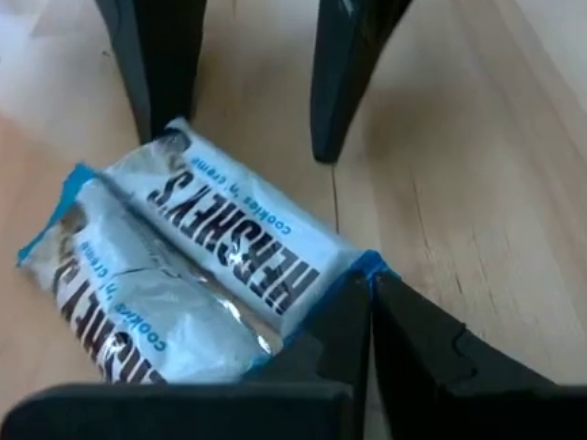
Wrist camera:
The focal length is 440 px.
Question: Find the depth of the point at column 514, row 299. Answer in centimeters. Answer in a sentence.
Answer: The distance from the camera to the point at column 514, row 299 is 9.4cm.

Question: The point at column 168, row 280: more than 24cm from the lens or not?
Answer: no

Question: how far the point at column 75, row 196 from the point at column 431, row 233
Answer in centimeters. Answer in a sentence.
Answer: The distance of the point at column 75, row 196 from the point at column 431, row 233 is about 9.1cm.

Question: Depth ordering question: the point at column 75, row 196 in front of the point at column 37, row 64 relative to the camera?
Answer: yes

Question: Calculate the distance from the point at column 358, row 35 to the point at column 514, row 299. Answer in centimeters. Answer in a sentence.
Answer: The distance of the point at column 358, row 35 from the point at column 514, row 299 is about 7.3cm.

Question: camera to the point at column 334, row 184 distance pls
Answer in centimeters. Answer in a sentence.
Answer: The estimated depth of the point at column 334, row 184 from the camera is 11.8cm.

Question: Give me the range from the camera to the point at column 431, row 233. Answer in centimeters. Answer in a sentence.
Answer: From the viewpoint of this photo, the point at column 431, row 233 is 10.6cm away.

